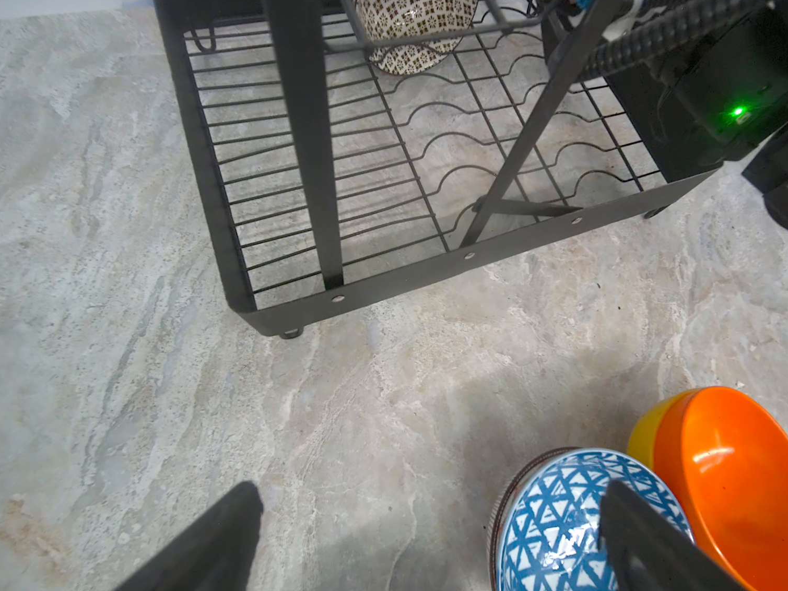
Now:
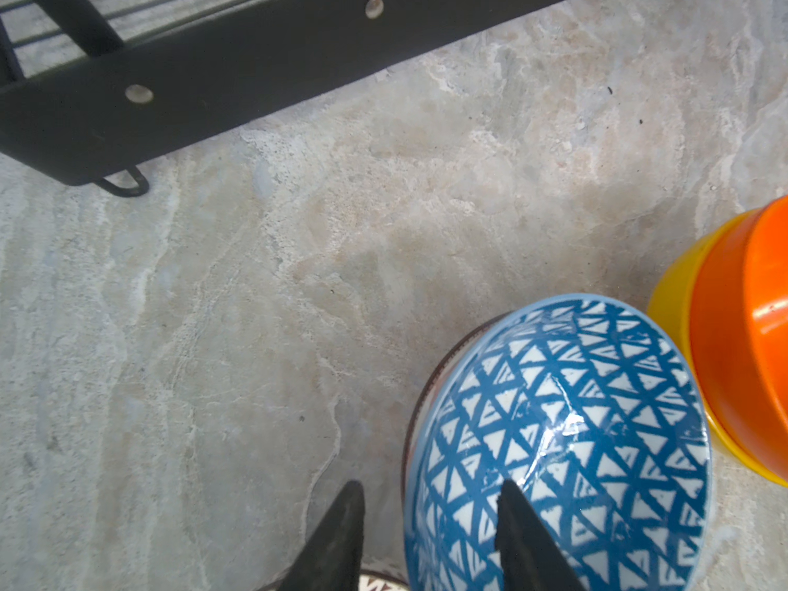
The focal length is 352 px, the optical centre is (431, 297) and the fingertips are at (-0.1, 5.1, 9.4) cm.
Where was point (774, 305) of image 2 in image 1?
[705, 453]
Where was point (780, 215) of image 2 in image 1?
[704, 399]
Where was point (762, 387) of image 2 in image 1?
[695, 511]
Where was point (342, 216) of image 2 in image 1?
[424, 360]
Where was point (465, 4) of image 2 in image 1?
[516, 245]
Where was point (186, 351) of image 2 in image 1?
[314, 451]
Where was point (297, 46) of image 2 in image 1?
[424, 272]
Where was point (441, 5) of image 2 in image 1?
[504, 248]
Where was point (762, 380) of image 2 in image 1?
[695, 506]
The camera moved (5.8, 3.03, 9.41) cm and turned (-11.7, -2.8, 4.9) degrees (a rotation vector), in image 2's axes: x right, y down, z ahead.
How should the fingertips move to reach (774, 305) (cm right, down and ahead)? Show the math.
In image 1: (705, 453)
Lens distortion: small
Corrected for the turn = (705, 453) rotated by (11.7, 2.8, -4.9) degrees = (725, 354)
Parallax in x = 725 - 774 = -49 px
Pixels from centre = 725 - 431 = 294 px
Depth = (focal length * move right - pixels from centre * move ahead) / parallax = (352 * 5.8 - 294 * 9.41) / (-49) = (2041.6 - 2766.54) / (-49) = -724.94 / (-49) = 14.8 cm
Right of the camera = (x - centre x) * depth / focal length = (774 - 431) * 14.8 / 352 = 14.4 cm
Down from the camera = (y - centre y) * depth / focal length = (305 - 297) * 14.8 / 352 = 0.3 cm
From the fingertips = (right, down, depth) - fingertips = (14.4, 0.3, 14.8) - (-0.1, 5.1, 9.4) = (14.5, -4.8, 5.4) cm
Would the fingertips close on that exact spot? no
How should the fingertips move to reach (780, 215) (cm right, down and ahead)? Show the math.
In image 1: (704, 399)
Lens distortion: small, but non-square pixels can throw off triangulation
Depth by eye ≈ 14.0 cm
Right of the camera ≈ 14.0 cm
Down from the camera ≈ -3.1 cm
From the fingertips = (right, down, depth) - fingertips = (14.0, -3.1, 14.0) - (-0.1, 5.1, 9.4) = (14.1, -8.2, 4.6) cm
Would the fingertips close on that exact spot? no
